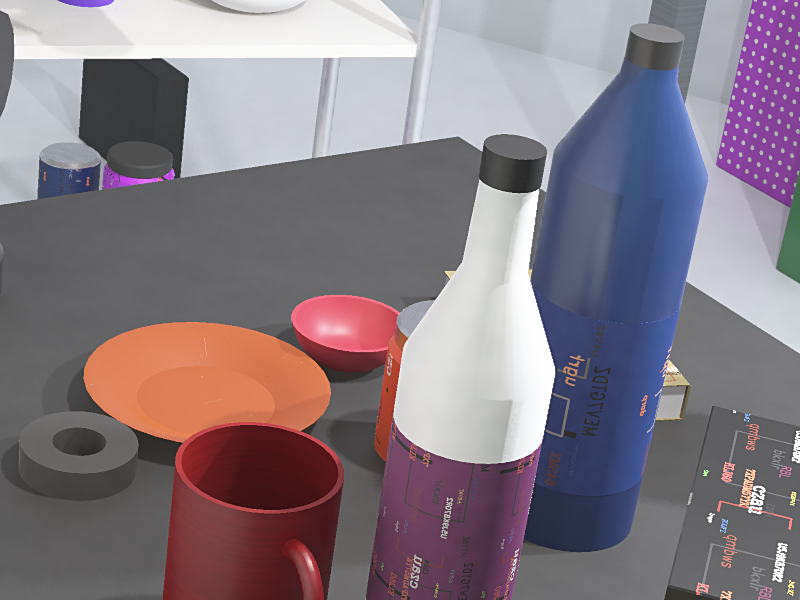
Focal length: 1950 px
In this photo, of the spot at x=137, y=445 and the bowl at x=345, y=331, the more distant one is the bowl at x=345, y=331.
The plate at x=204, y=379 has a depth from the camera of 127.7 cm.
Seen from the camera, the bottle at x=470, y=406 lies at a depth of 93.1 cm.
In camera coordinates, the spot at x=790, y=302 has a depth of 305.3 cm.
